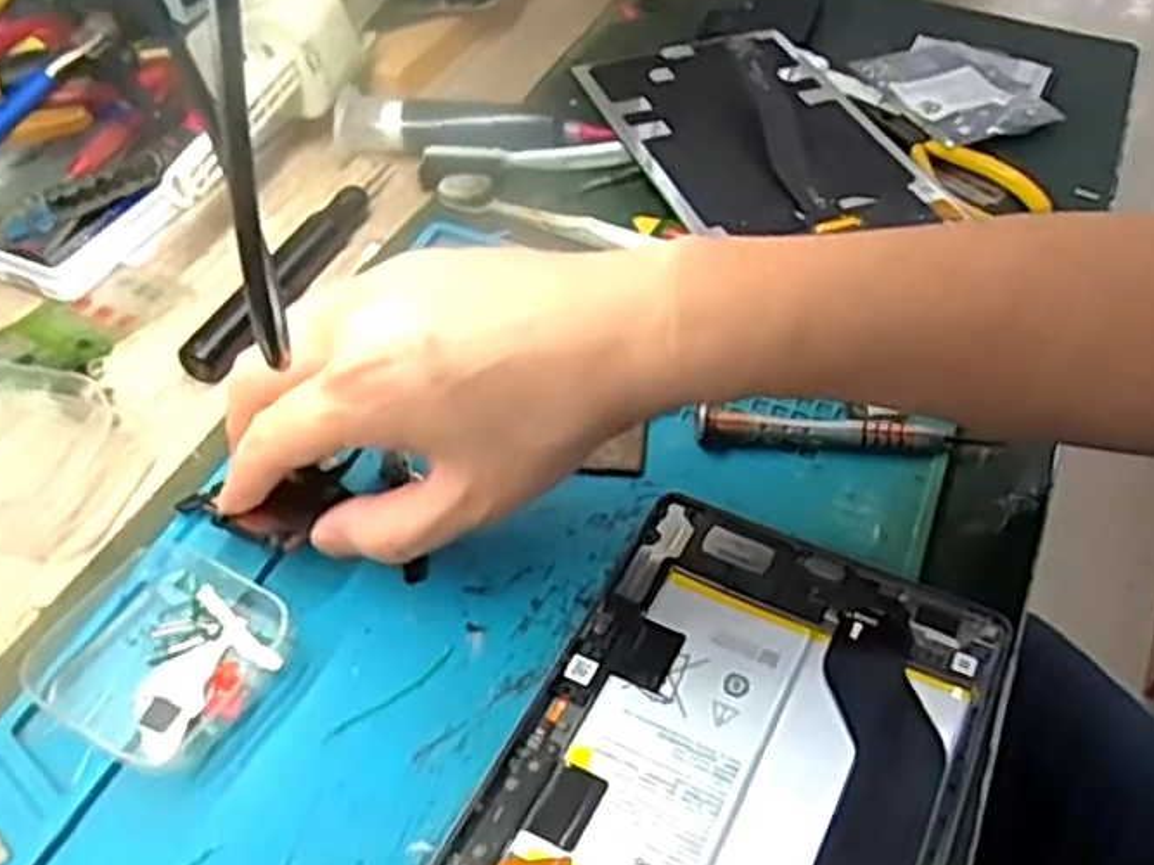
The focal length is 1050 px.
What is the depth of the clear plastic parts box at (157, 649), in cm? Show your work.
Edge pixels: (82, 741), (246, 577)
True span ~ 7.2 cm
Span in pixels = sqrt((246 - 82)**2 + (741 - 577)**2) = 232 px
Depth = focal length * true span / span in pixels = 1050 * 7.2 / 232 = 32.6 cm
